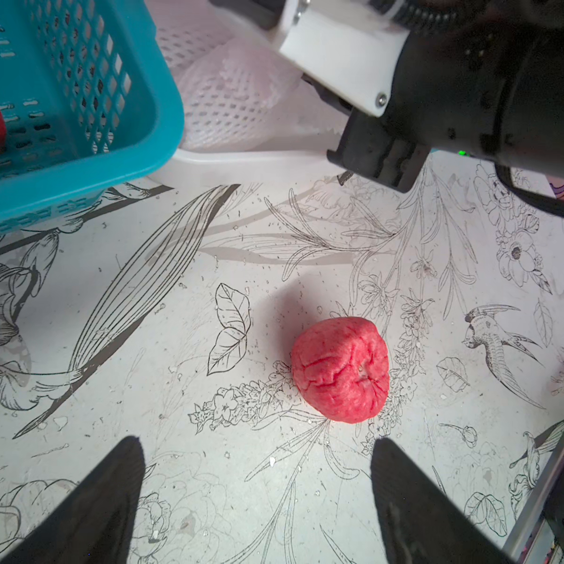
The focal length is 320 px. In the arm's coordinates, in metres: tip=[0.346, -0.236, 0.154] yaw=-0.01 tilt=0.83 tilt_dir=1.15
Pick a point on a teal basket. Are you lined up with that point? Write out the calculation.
Teal basket: pixel (69, 63)
Spot straight below the gripper: (179, 408)
Gap right in the image ~ -0.088 m
Gap up in the image ~ 0.200 m
Image right, in the arm's axes = (cos(yaw), sin(yaw)) = (cos(-0.01), sin(-0.01)) = (1.000, -0.010)
Image up, in the arm's axes = (-sin(yaw), cos(yaw)) = (0.010, 1.000)
Move = gap right * image right + gap up * image up = -0.088 * (1.000, -0.010) + 0.200 * (0.010, 1.000) = (-0.086, 0.201) m
New position = tip + move = (0.346, -0.236) + (-0.086, 0.201) = (0.260, -0.035) m
Distance to move = sqrt((-0.086)**2 + 0.201**2) = 0.219 m
Lined up (within 0.02 m)? 0.219 >= 0.02, so no
